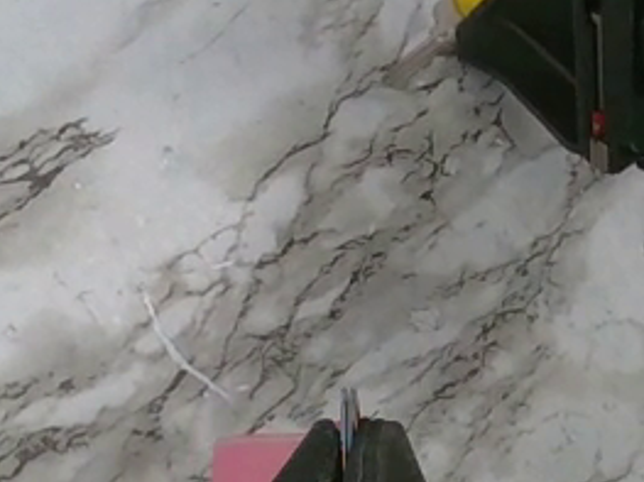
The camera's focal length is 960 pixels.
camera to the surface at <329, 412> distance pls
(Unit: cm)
30.5
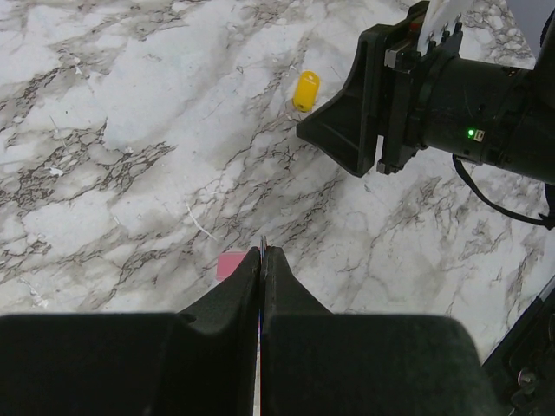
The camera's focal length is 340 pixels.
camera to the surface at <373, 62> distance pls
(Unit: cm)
19.7
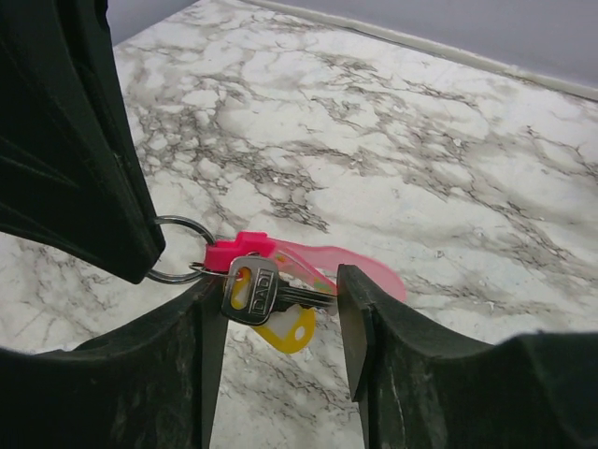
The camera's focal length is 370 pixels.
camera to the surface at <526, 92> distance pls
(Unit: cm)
44.4
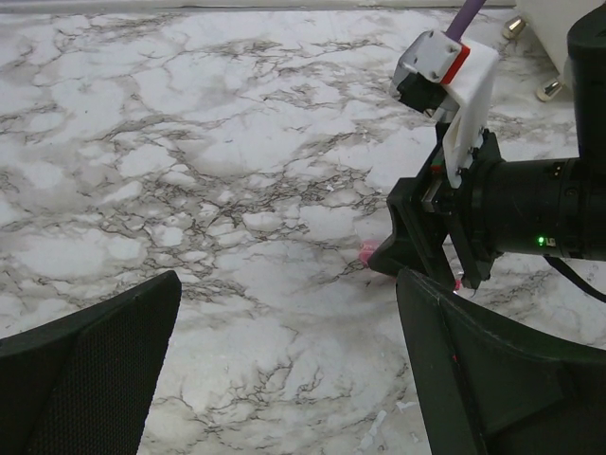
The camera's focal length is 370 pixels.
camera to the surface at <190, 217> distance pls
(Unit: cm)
37.6
